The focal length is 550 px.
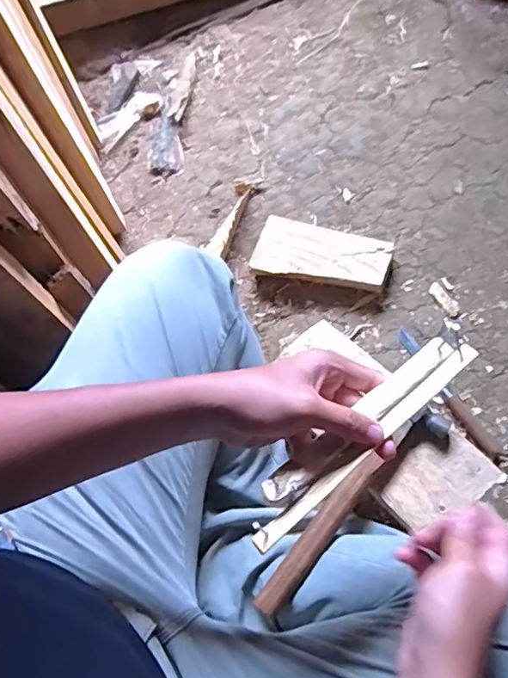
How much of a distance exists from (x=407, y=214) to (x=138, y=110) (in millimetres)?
508

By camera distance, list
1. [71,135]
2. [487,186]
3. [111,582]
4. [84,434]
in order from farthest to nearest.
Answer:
1. [487,186]
2. [71,135]
3. [111,582]
4. [84,434]

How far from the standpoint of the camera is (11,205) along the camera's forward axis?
1.885ft

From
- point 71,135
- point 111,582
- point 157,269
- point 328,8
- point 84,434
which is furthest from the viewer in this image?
point 328,8

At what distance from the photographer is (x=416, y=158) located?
2.971ft

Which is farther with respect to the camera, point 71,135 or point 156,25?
point 156,25

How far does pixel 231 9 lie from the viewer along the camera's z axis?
41.90 inches

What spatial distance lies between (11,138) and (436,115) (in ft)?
2.200

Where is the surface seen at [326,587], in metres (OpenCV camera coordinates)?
(0.071, 0.244, 0.530)

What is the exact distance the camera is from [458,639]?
1.046 ft

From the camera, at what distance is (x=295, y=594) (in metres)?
0.541

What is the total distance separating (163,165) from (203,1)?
1.135 feet

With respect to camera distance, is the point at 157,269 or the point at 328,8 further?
the point at 328,8

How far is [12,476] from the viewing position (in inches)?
14.39

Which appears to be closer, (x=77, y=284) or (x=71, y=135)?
(x=77, y=284)

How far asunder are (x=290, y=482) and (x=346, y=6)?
3.169 feet

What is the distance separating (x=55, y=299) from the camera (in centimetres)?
68.6

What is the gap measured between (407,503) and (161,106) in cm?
78.7

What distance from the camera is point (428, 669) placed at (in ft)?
1.044

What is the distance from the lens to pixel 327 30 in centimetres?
102.0

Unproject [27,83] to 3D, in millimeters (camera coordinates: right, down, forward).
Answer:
(-273, -307, 694)

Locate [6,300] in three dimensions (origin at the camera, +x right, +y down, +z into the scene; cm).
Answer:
(-27.0, -4.1, 61.7)

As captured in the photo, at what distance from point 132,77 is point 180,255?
1.917 ft
